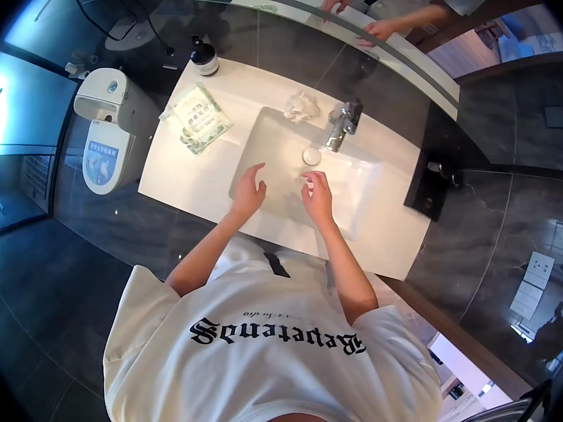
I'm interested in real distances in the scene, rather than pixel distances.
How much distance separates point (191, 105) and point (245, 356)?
0.69m

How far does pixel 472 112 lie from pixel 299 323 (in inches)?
48.00

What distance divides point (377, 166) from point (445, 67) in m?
2.04

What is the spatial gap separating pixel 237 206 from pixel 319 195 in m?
0.21

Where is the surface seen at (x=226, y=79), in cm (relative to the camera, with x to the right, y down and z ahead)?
(-18.4, -43.2, 59.7)

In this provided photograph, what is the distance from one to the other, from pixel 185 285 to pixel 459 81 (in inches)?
57.95

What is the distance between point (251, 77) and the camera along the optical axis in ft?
1.96

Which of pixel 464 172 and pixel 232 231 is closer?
pixel 232 231

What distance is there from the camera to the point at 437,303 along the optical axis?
591 millimetres

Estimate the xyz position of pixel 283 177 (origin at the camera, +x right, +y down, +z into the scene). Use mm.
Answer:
(6, -124, 807)

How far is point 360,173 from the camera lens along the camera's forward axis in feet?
2.52

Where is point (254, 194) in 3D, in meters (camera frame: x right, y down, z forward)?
(-0.067, -0.040, 0.530)

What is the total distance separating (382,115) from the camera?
0.65 m

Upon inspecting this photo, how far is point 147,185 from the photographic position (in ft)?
2.05

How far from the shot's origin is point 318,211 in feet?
1.80

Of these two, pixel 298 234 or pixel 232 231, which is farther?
pixel 298 234

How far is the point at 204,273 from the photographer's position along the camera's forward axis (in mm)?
419

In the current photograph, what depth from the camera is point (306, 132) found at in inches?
31.52

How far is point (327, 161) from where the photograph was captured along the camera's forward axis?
31.79 inches

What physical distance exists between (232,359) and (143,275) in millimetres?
225

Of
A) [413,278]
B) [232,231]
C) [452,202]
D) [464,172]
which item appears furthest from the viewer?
[413,278]

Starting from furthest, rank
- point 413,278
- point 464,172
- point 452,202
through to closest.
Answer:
point 413,278 → point 452,202 → point 464,172
